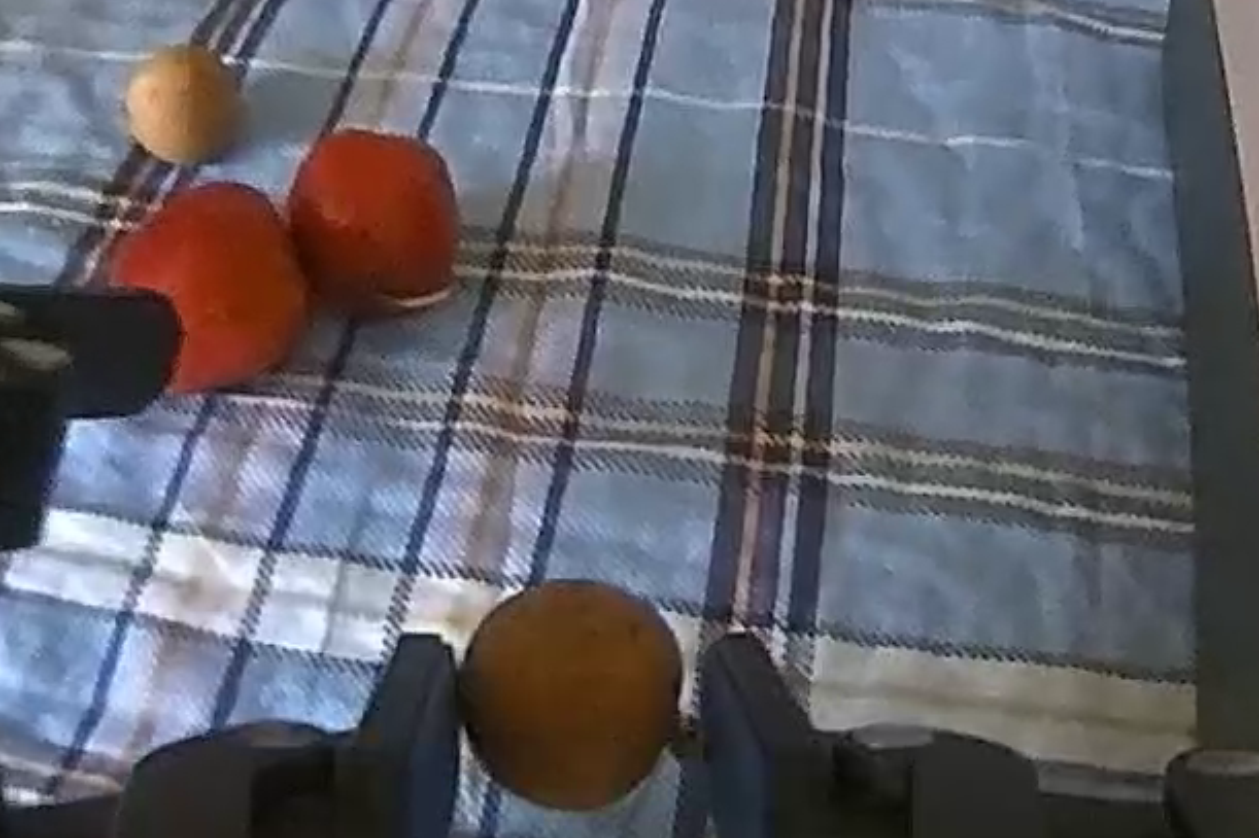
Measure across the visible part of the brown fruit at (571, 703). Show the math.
Physical span: about 2.2 cm
Edge pixels: (571, 581), (571, 812)
Span in pixels = 812 - 581 = 231 px
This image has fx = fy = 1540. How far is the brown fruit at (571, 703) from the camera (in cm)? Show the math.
Distance from the camera = focal length * physical span / span in pixels = 1540 * 2.2 / 231 = 14.7 cm
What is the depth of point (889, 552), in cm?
22.8
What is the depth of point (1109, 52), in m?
0.318
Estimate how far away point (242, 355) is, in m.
0.244
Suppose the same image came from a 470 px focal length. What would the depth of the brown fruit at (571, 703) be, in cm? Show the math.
Distance from the camera = focal length * physical span / span in pixels = 470 * 2.2 / 231 = 4.5 cm
